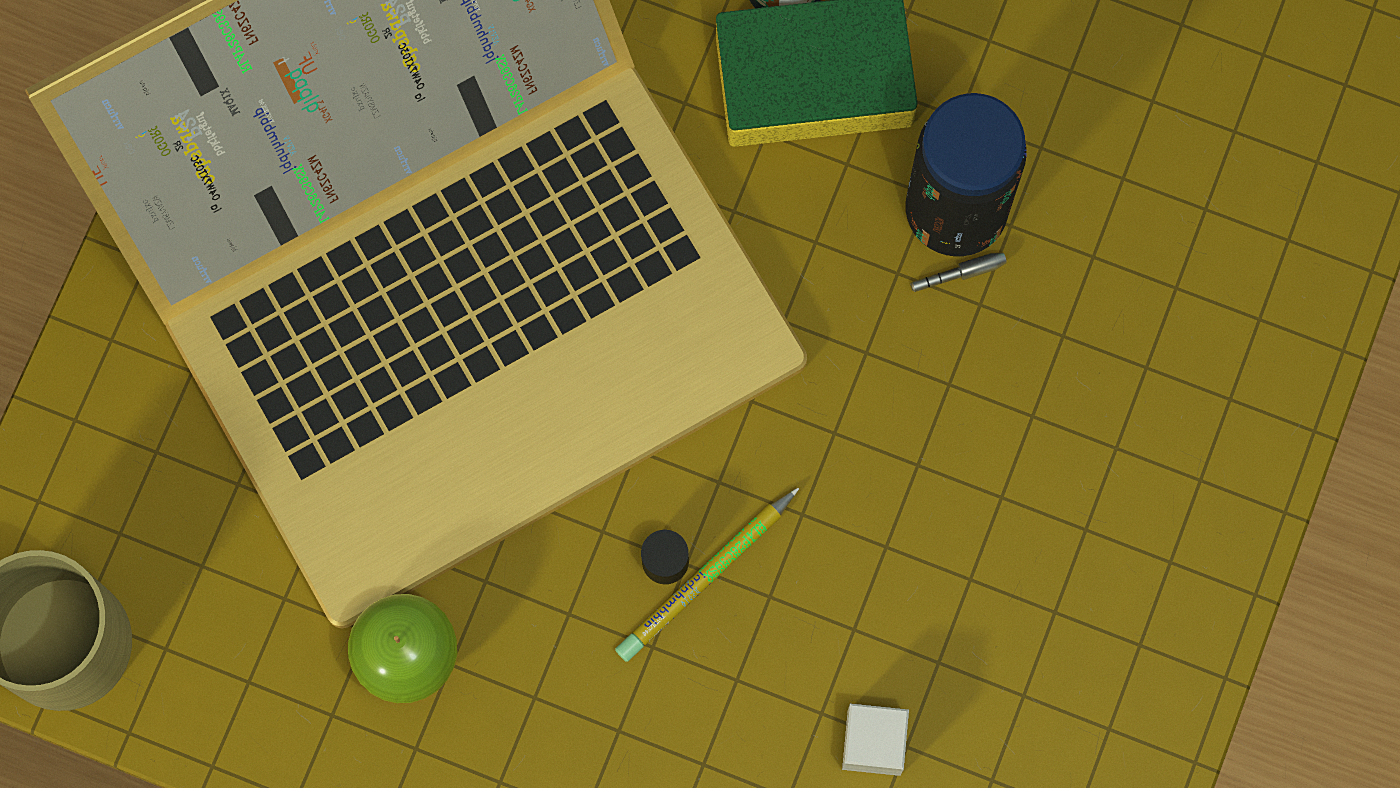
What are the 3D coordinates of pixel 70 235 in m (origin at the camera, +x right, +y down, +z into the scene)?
(-0.504, -0.127, 2.505)

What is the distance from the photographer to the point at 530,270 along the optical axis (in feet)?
5.94

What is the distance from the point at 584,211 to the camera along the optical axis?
181.8 cm

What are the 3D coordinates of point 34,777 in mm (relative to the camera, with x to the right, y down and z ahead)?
(-512, 295, 2405)

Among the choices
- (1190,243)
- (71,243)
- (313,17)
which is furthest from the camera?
(71,243)

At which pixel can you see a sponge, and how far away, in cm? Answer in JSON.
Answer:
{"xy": [815, 70], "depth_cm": 181.2}

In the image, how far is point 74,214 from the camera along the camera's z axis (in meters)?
2.51

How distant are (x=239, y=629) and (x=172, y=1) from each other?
2.995ft

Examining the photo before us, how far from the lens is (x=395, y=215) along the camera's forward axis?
71.58 inches

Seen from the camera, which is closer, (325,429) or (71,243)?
(325,429)

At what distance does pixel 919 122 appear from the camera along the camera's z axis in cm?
184.4

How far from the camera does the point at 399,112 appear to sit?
5.846ft

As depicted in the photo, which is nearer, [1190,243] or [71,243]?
[1190,243]

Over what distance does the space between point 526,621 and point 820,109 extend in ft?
1.11

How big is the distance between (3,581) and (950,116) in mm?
581

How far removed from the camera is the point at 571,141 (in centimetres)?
182.8

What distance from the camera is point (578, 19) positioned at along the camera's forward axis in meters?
1.80

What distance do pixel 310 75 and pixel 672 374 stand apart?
0.27m

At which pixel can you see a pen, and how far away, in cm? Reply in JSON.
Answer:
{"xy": [703, 577], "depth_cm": 177.1}
